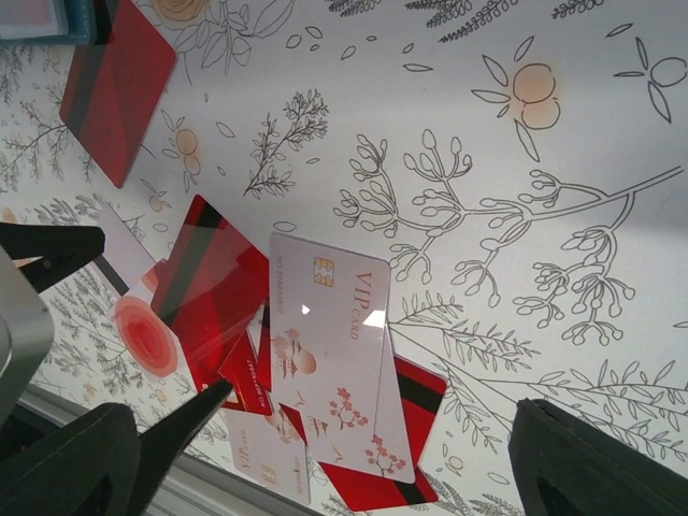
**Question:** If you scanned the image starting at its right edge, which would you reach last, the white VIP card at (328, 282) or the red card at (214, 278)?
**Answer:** the red card

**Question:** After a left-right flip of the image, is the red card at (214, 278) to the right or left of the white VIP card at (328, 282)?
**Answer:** right

